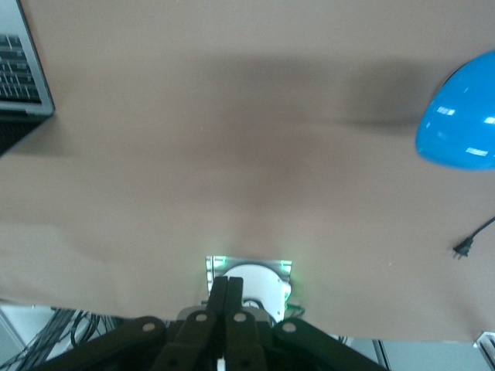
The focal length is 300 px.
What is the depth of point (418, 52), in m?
0.430
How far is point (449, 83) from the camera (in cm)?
25.8
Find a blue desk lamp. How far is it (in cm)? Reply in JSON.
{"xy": [456, 131], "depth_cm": 25.8}
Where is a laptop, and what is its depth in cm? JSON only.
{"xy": [26, 103], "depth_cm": 49.8}
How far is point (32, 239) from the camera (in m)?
0.689
